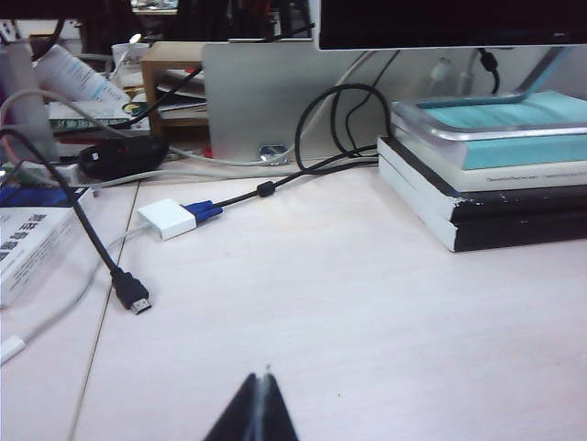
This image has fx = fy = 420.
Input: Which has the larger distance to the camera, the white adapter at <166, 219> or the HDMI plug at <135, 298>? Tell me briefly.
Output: The white adapter, it's more distant.
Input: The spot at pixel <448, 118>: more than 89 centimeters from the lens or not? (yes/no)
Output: no
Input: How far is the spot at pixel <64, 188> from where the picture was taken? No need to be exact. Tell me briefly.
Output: That's 41 centimeters.
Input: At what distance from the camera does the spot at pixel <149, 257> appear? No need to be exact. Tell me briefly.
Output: 39 centimeters, roughly.
